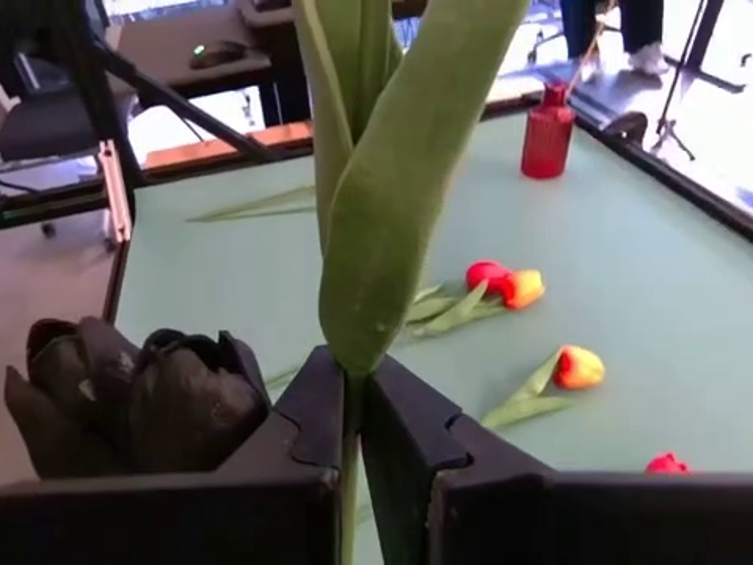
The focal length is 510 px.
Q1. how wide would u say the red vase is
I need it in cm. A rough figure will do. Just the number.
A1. 6

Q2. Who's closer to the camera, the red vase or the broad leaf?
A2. broad leaf

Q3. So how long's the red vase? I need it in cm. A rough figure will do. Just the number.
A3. 13

